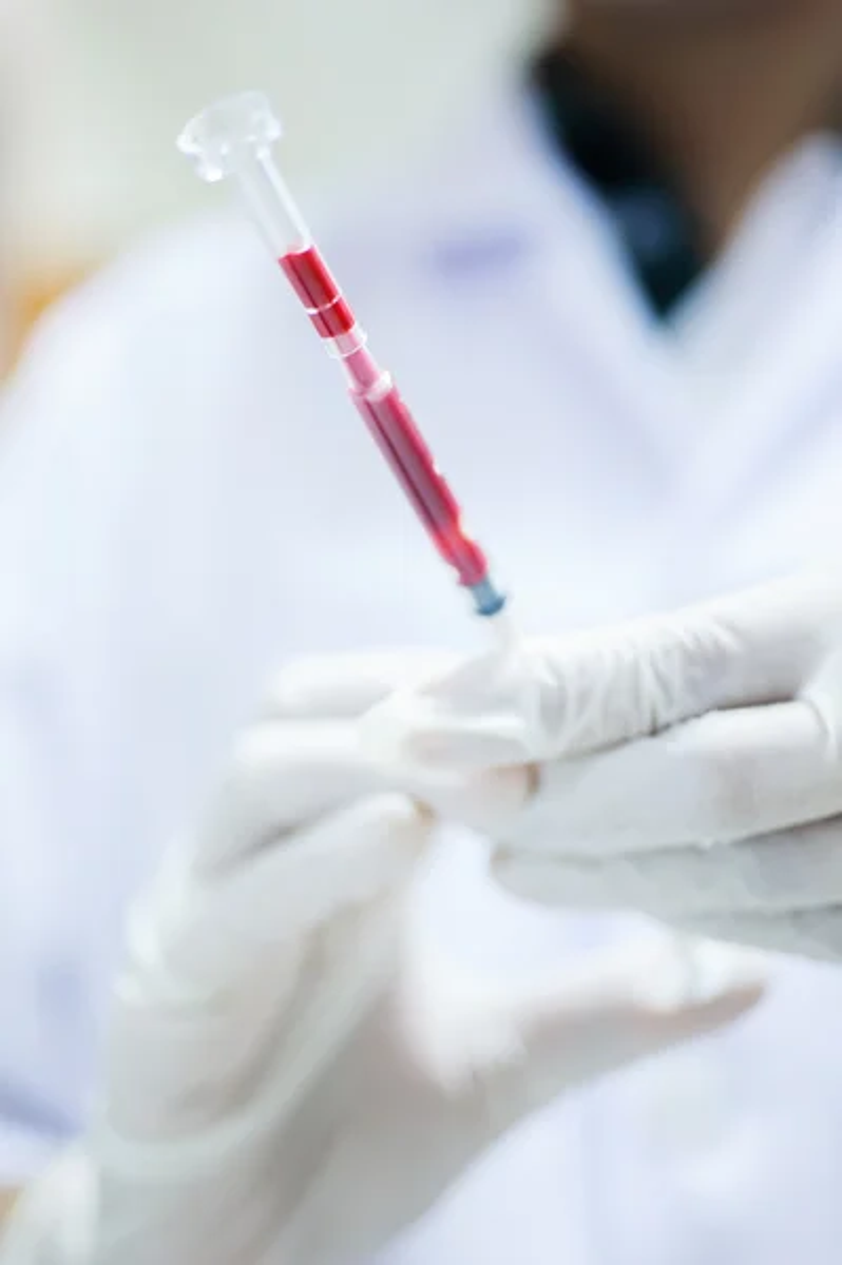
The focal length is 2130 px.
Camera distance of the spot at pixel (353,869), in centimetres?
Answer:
It's roughly 42.7 centimetres from the lens.
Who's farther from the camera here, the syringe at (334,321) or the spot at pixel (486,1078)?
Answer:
That would be the spot at pixel (486,1078).
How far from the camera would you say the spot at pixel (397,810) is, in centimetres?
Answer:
The depth is 42.4 centimetres.
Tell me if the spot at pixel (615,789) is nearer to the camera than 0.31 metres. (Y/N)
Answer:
N
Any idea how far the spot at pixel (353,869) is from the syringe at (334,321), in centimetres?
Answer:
They're about 11.1 centimetres apart.
